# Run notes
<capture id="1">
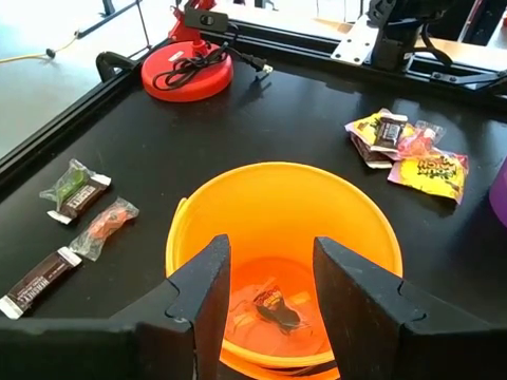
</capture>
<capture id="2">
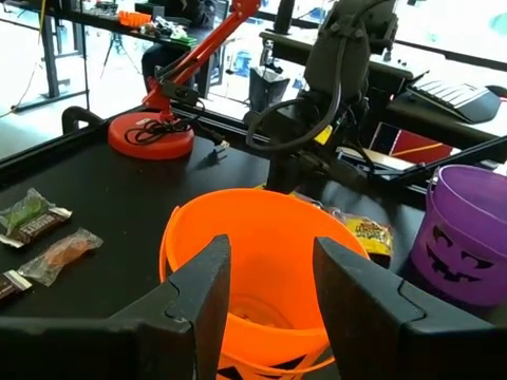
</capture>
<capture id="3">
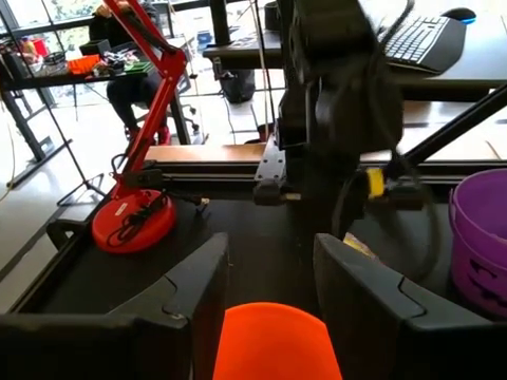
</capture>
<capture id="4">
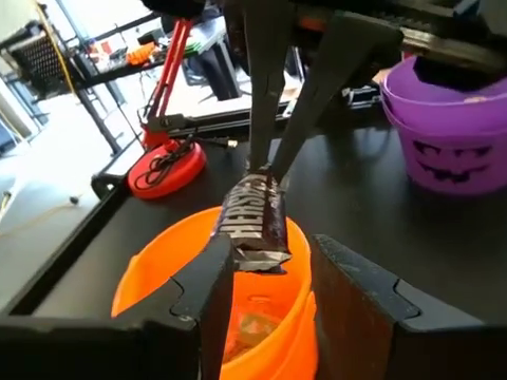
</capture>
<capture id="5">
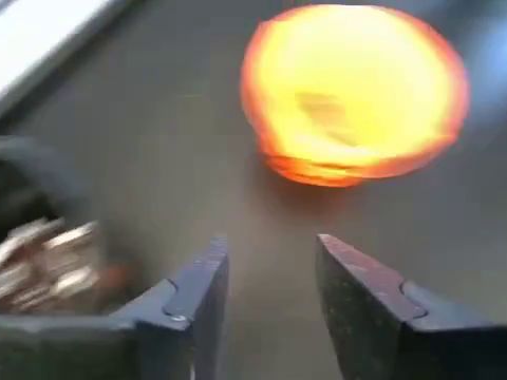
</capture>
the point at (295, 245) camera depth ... 35.1 centimeters
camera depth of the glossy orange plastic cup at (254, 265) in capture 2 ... 32.8 centimeters
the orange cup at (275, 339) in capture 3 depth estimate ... 31.9 centimeters
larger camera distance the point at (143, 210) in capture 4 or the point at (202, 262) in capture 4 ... the point at (143, 210) in capture 4
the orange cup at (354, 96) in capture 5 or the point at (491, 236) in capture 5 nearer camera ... the orange cup at (354, 96) in capture 5
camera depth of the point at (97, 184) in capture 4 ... 63.7 centimeters
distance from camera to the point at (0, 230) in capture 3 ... 210.7 centimeters
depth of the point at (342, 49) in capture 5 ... 31.0 centimeters
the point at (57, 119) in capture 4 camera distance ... 418.8 centimeters
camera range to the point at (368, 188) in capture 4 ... 42.9 centimeters
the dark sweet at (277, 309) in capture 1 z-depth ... 30.3 centimeters
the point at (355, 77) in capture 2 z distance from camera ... 36.4 centimeters
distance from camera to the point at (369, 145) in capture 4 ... 49.7 centimeters
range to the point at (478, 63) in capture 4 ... 15.4 centimeters
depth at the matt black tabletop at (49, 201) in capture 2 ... 41.2 centimeters
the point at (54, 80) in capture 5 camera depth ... 39.0 centimeters
